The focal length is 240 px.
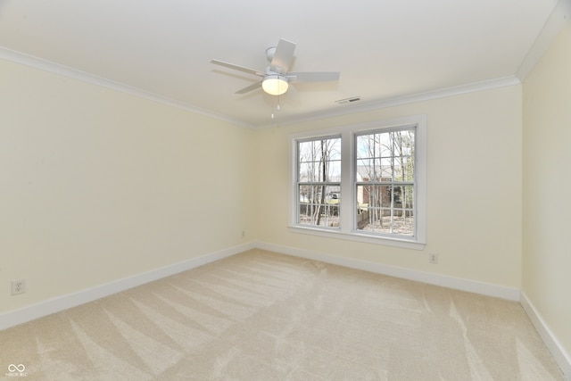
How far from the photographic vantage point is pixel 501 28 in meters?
1.78

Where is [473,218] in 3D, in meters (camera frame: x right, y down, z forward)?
(2.20, 0.32, 2.81)

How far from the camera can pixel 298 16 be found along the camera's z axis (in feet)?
5.47

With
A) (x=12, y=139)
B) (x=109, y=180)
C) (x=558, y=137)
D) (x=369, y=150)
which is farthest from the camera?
(x=369, y=150)

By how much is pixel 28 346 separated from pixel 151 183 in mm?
1843

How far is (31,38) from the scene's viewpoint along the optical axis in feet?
6.34

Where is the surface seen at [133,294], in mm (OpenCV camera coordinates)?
(-1750, 1190, 2762)

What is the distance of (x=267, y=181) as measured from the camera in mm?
4629

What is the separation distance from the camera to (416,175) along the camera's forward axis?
126 inches

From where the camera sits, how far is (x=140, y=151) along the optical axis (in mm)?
3012

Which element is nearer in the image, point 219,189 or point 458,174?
point 458,174

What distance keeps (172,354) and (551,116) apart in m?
3.45

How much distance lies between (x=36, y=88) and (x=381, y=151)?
3970mm

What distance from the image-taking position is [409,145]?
3309mm

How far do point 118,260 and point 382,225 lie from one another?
3487 mm

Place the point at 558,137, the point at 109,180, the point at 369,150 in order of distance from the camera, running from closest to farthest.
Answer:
the point at 558,137 → the point at 109,180 → the point at 369,150

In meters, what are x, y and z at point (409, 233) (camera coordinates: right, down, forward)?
(1.71, 0.59, 3.32)

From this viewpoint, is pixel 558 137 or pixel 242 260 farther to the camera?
pixel 242 260

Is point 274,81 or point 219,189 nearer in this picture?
point 274,81

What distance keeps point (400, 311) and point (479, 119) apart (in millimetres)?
2332

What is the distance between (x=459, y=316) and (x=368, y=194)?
70.7 inches

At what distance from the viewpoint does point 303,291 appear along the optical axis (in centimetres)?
286

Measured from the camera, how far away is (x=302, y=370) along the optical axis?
5.40 feet
